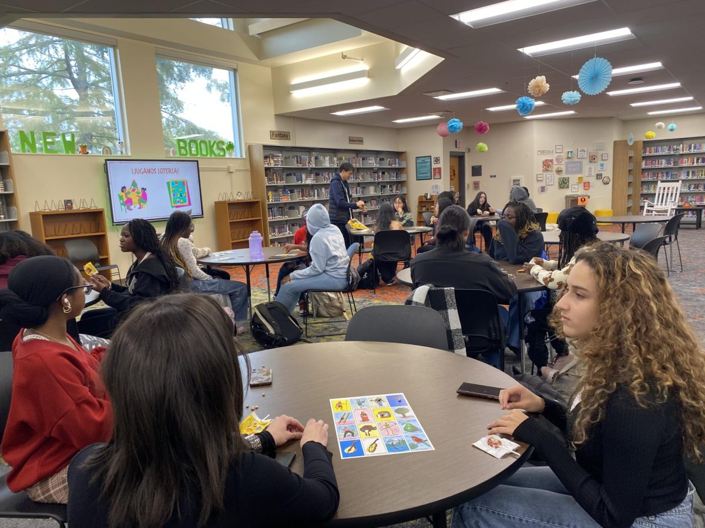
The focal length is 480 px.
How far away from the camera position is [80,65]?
702cm

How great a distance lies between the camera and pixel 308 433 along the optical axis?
1.23 meters

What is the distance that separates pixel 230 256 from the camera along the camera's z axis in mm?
4895

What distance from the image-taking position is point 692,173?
1364 cm

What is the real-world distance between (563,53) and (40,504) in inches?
280

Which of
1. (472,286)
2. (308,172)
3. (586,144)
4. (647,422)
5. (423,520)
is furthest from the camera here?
(586,144)

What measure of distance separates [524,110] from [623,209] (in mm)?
9445

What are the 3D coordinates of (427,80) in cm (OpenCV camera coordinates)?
(121, -294, 763)

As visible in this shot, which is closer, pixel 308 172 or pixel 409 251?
pixel 409 251

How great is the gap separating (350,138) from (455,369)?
10.5 metres

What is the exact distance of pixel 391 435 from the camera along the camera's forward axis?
4.24 feet

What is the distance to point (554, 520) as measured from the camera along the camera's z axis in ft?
3.90

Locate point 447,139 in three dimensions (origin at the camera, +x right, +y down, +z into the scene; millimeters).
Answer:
(2636, -3447, 13141)

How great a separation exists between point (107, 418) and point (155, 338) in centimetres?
64

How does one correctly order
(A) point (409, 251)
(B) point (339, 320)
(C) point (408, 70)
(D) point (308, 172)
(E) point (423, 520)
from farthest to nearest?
1. (D) point (308, 172)
2. (C) point (408, 70)
3. (A) point (409, 251)
4. (B) point (339, 320)
5. (E) point (423, 520)

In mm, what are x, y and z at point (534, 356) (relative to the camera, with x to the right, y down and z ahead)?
(1261, 642, 3301)

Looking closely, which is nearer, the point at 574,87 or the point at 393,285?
the point at 393,285

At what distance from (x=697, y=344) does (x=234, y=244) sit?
867cm

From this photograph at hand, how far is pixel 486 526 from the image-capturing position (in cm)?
123

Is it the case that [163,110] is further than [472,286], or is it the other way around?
[163,110]

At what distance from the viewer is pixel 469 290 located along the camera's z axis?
268cm

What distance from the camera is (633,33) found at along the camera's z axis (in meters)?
5.58

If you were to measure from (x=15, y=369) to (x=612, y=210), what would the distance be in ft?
50.7
